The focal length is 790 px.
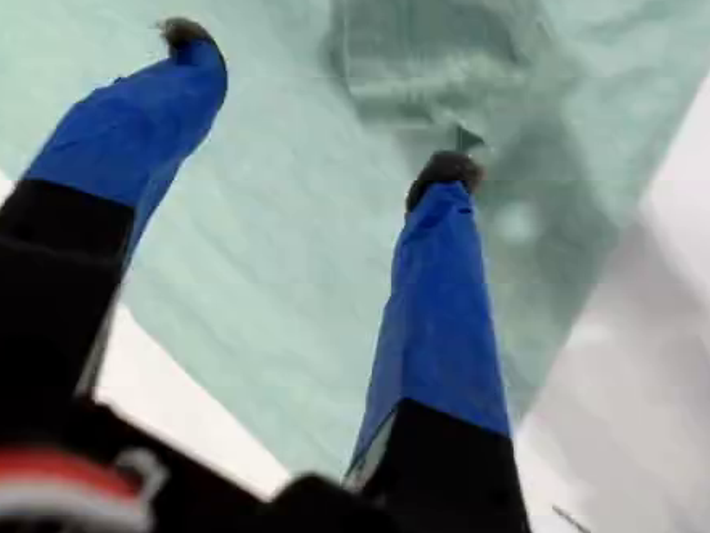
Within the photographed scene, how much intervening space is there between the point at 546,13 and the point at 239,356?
18.9 cm

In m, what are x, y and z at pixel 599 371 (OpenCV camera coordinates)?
(0.082, 0.035, 0.263)

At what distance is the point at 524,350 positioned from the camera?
27.0 centimetres

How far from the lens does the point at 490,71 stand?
0.214m

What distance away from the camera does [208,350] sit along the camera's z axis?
0.332 meters

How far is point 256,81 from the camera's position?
0.261m

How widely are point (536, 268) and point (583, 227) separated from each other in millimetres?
22

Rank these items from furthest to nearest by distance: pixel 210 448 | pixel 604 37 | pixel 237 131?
pixel 210 448 > pixel 237 131 > pixel 604 37

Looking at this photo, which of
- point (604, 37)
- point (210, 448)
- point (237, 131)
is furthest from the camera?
point (210, 448)

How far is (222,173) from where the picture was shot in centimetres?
28.6

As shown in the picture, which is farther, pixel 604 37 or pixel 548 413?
pixel 548 413

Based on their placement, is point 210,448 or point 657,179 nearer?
point 657,179

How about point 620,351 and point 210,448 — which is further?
point 210,448

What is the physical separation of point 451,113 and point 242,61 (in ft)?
0.247

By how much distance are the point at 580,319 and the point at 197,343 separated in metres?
0.159

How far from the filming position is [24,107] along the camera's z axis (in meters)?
0.314

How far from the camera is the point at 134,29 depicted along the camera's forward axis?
270 mm

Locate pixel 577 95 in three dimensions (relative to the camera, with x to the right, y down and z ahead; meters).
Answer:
(0.061, -0.047, 0.213)

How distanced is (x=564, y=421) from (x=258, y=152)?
14.3cm

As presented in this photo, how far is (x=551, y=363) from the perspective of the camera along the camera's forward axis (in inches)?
10.59

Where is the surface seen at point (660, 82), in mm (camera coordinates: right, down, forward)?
(82, -50, 207)

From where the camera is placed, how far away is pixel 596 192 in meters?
0.231

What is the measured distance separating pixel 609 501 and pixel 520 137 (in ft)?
0.476
